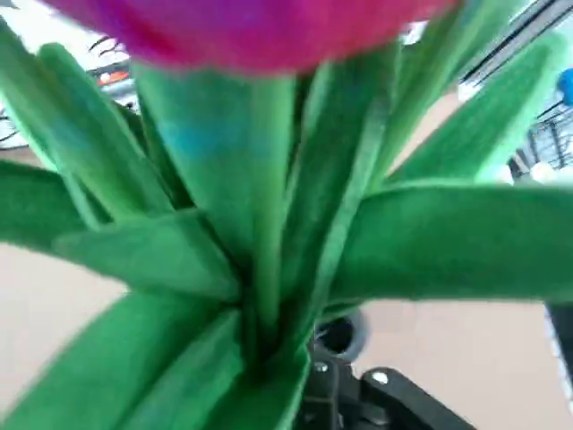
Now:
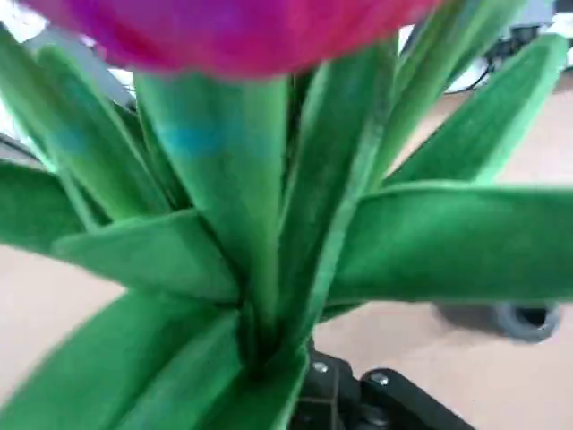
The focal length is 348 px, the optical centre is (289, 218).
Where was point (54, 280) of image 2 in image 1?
out of view
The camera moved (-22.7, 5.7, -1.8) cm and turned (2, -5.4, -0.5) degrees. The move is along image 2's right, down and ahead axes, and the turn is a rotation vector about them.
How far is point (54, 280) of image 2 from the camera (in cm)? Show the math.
Match in image 1: out of view, so can't triangulate
Depth ≈ 70.8 cm
